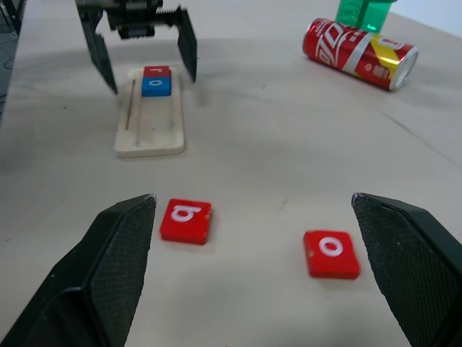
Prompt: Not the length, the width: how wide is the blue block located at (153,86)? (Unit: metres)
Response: Approx. 0.031 metres

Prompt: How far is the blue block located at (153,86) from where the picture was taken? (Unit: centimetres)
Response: Approx. 30.6 centimetres

